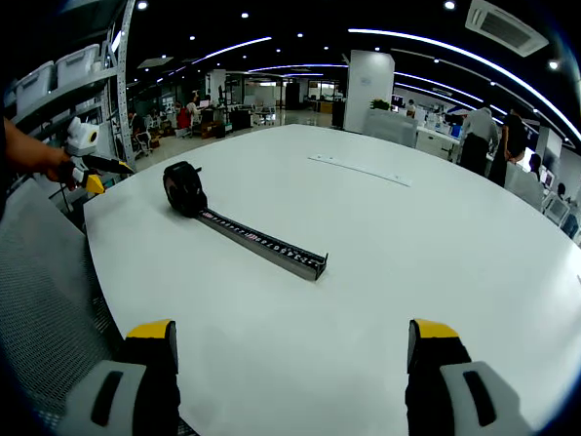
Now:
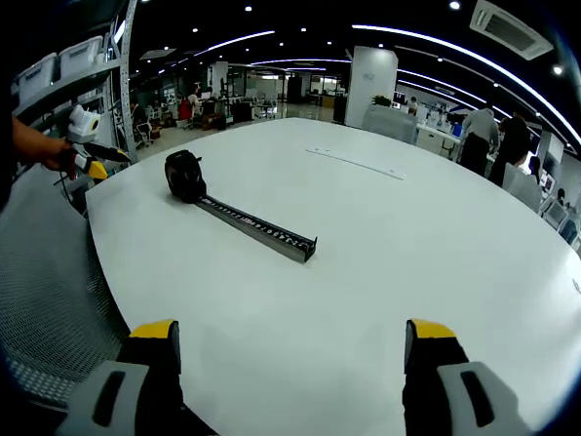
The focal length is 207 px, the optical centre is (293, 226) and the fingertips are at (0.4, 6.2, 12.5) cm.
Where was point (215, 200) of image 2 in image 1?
[217, 214]
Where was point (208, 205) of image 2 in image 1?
[209, 219]
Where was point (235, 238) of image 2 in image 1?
[239, 255]
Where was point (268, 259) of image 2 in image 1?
[275, 277]
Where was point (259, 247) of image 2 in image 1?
[266, 265]
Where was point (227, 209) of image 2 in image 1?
[230, 223]
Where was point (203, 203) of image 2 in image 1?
[204, 217]
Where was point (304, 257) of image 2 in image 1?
[314, 275]
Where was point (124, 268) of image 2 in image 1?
[122, 281]
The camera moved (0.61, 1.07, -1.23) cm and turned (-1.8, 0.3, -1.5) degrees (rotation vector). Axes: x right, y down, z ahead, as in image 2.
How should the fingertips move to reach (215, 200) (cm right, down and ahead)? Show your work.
In image 1: (217, 214)
Lens distortion: small
Without the rotation = (217, 214) rotated by (1.8, -0.3, 1.5) degrees = (216, 205)
Shift in y = 205 − 200 = 5 px, too small to triangulate
Depth by eye ≈ 32.0 cm
Right of the camera ≈ -12.8 cm
Down from the camera ≈ -4.3 cm
Offset = (right, down, depth) − fingertips = (-12.8, -4.3, 32.0) − (0.4, 6.2, 12.5) = (-13.2, -10.5, 19.5) cm
Would the fingertips close on that exact spot? no
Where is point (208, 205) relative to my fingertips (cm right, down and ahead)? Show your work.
In image 1: (209, 219)
Lens distortion: small
Without the rotation = (209, 219) rotated by (1.8, -0.3, 1.5) degrees = (208, 210)
Shift in y = 210 − 205 = 5 px, too small to triangulate
Depth by eye ≈ 30.7 cm
Right of the camera ≈ -13.6 cm
Down from the camera ≈ -3.4 cm
Offset = (right, down, depth) − fingertips = (-13.6, -3.4, 30.7) − (0.4, 6.2, 12.5) = (-14.0, -9.6, 18.2) cm
Would the fingertips close on that exact spot? no
